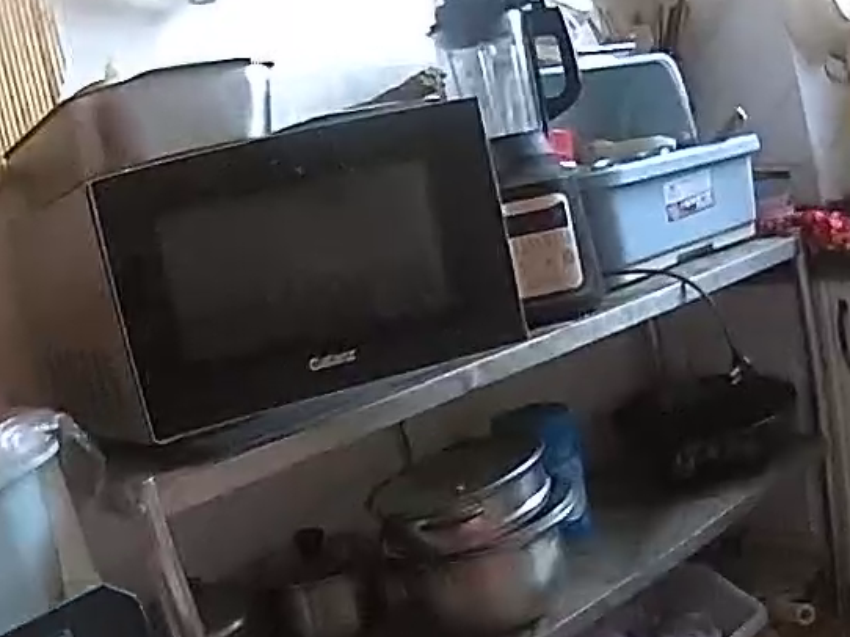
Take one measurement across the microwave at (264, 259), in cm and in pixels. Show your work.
Real span ≈ 25.5 cm
Opposite edges: (232, 142), (304, 400)
Span in the image = sqrt((304 - 232)^2 + (400 - 142)^2) = 268 px
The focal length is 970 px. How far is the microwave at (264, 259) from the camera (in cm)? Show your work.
Depth = focal length * real span / span in the image = 970 * 25.5 / 268 = 92.3 cm
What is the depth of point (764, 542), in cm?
166.7
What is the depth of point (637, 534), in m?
1.382
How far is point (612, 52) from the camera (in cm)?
148.7
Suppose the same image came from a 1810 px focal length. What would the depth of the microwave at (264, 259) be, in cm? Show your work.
Depth = focal length * real span / span in the image = 1810 * 25.5 / 268 = 172.2 cm
